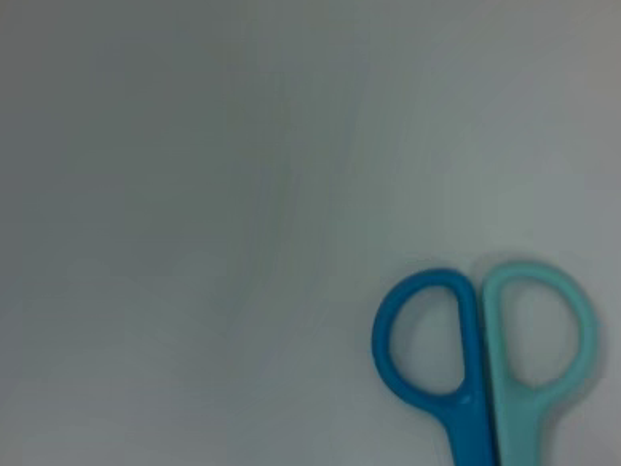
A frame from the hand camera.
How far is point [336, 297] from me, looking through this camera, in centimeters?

Somewhere near 24.2 cm.

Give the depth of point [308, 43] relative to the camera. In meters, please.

The camera is 0.248 m from point [308, 43].

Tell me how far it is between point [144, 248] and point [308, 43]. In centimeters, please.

I get 6.7 cm.

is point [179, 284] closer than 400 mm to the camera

yes

